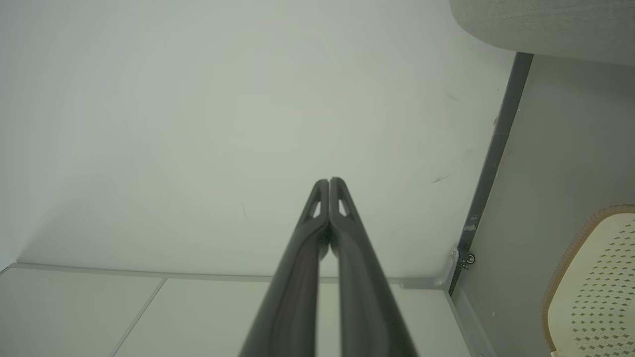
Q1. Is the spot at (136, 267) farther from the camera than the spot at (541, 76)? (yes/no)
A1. yes

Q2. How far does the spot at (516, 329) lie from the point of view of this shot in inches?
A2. ~27.8 in

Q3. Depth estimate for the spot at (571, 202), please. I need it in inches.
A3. ~21.4 in

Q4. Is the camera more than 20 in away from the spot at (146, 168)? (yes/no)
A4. yes

